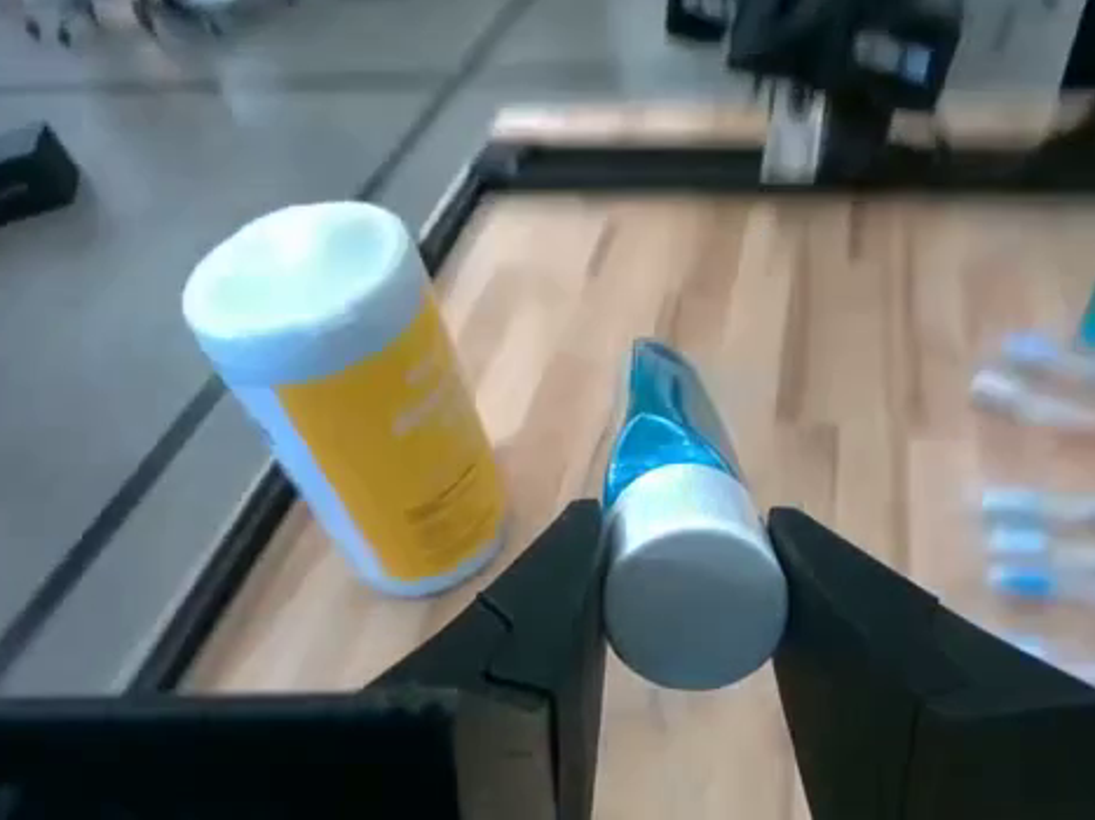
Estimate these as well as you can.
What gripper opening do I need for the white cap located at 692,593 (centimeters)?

Something like 2.0 cm.

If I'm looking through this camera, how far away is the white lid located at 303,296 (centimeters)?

Maybe 36.0 cm.

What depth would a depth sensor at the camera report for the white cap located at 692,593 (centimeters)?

Somewhere near 8.7 cm.

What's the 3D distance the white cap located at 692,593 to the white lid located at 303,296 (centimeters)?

32.4 cm or so.

